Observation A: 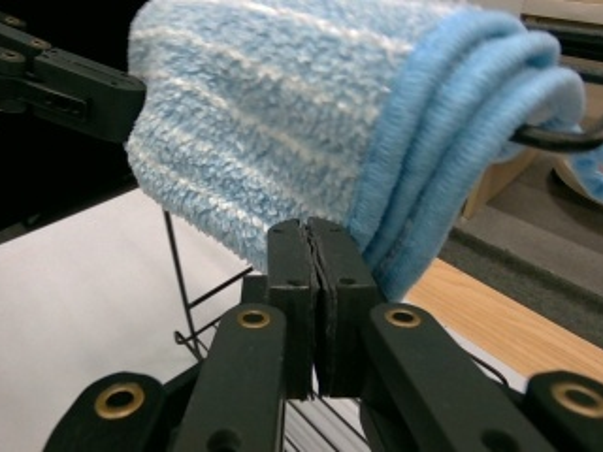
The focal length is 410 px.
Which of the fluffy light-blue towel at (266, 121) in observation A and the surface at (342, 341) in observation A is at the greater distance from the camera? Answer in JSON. {"estimate": "fluffy light-blue towel at (266, 121) in observation A"}
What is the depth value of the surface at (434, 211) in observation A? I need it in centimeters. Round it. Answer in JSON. {"estimate_cm": 12}
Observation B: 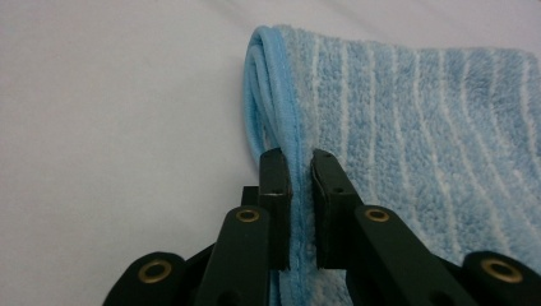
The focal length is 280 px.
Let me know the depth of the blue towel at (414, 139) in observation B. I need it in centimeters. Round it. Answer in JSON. {"estimate_cm": 11}
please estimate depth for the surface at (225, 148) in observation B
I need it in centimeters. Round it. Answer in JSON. {"estimate_cm": 12}
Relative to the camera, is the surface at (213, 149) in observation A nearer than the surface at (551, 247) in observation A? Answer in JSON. {"estimate": true}
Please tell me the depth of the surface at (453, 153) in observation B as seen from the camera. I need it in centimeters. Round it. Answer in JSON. {"estimate_cm": 10}
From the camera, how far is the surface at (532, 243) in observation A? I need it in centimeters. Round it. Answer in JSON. {"estimate_cm": 142}
